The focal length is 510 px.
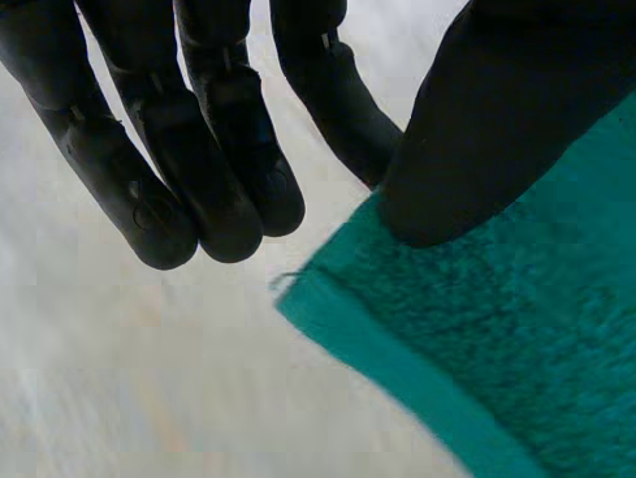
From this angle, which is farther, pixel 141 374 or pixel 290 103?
pixel 290 103

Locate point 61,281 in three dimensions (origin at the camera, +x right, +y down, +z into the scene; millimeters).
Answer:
(-291, 48, 559)

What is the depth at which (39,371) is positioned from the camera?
0.52m

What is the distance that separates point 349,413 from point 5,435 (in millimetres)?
359

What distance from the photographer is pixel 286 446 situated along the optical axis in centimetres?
47.6

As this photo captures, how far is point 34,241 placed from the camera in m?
0.58

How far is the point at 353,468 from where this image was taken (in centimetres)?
46.4

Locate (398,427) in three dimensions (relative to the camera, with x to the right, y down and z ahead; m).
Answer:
(0.075, 0.177, 0.473)

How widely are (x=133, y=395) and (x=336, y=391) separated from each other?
0.21 m

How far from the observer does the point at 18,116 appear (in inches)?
25.40

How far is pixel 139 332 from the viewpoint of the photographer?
530mm

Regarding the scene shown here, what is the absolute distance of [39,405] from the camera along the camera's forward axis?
20.07 inches

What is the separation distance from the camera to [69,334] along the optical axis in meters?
0.54

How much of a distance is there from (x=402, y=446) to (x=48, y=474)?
353 mm

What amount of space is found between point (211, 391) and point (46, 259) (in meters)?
0.25

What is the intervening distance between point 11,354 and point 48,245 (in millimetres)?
130

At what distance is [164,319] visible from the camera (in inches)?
20.97

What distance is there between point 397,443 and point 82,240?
40.8 cm

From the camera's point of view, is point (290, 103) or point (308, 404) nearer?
point (308, 404)

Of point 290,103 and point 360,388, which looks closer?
point 360,388

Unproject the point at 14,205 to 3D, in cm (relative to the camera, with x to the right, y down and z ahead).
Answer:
(-36.8, -4.2, 60.0)
